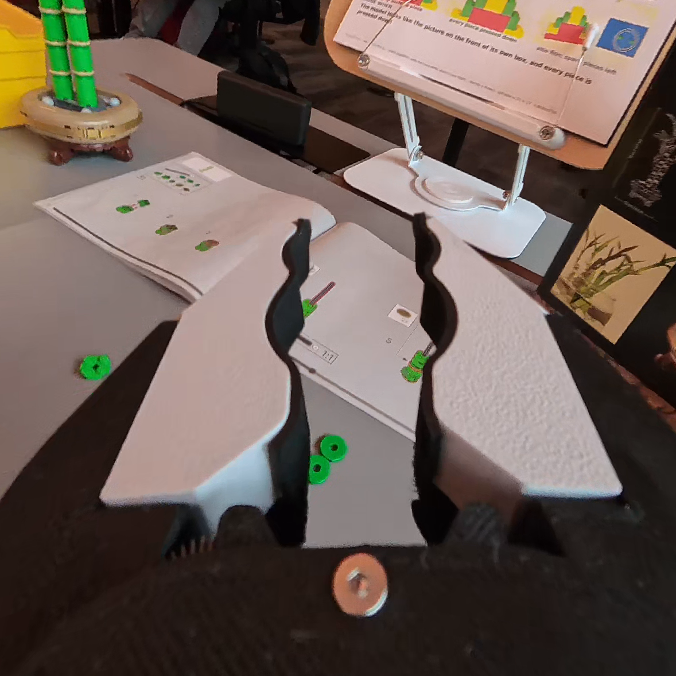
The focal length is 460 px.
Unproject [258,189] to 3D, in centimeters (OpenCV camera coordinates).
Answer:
(-8.2, -16.0, 47.3)

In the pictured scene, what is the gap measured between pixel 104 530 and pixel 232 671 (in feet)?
0.085

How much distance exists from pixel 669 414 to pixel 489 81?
11.90 inches

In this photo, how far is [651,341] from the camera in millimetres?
315

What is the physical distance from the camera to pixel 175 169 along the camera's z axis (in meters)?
0.474

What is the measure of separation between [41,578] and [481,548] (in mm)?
52

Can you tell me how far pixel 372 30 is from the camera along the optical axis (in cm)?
41.1

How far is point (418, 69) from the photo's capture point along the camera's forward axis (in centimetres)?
39.8

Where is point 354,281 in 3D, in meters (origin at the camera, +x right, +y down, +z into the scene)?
(0.016, -0.051, 0.390)

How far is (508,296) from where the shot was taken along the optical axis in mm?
97

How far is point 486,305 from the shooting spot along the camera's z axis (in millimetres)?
96

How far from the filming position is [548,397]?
77 mm

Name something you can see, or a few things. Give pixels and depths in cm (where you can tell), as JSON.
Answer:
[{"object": "open instruction booklet", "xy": [205, 218], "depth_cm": 41.9}, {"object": "white stand", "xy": [449, 194], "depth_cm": 52.2}, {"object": "green round brick", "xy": [94, 366]}]

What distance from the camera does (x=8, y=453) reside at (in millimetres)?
255
